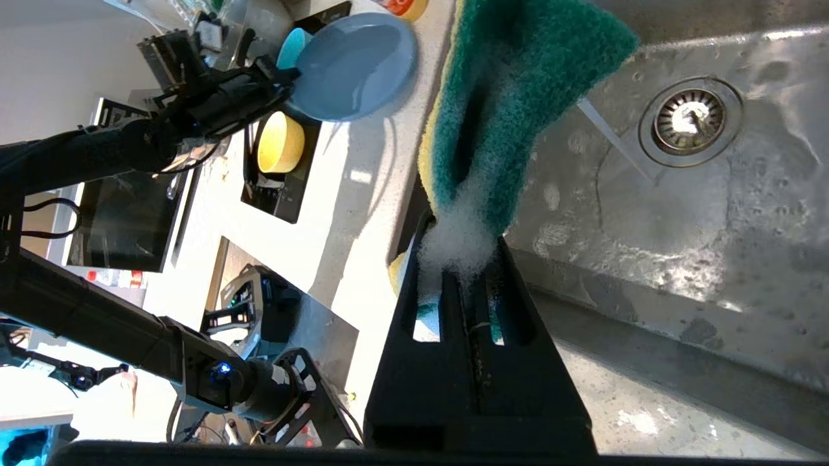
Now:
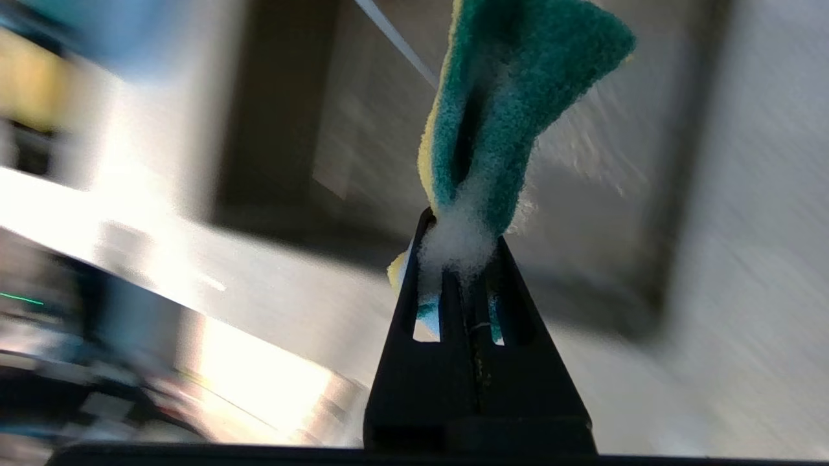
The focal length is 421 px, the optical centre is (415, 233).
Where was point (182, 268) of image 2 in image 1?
[365, 295]
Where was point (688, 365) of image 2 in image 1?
out of view
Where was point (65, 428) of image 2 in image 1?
[264, 415]
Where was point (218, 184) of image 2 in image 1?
[402, 225]
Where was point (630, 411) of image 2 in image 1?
out of view
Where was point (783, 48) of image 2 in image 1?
out of view
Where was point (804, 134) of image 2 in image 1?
out of view
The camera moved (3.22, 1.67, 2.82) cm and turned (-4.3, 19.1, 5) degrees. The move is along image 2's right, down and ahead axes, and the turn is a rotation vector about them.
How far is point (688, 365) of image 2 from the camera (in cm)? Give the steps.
Same point in image 1: out of view, so can't triangulate
Depth ≈ 28.2 cm
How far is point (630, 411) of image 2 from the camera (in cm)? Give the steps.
Same point in image 1: out of view, so can't triangulate
Depth ≈ 29.6 cm
